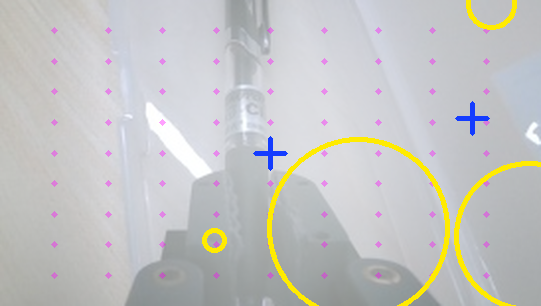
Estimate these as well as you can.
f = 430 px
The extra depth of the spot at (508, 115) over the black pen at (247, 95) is 3.3 centimetres.
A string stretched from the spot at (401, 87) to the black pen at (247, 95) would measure 5.8 centimetres.
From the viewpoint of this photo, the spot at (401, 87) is 14.5 centimetres away.
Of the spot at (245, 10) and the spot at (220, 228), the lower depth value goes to the spot at (220, 228).
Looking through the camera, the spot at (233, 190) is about 9.7 centimetres away.
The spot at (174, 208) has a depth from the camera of 11.8 centimetres.
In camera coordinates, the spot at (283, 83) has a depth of 14.1 centimetres.
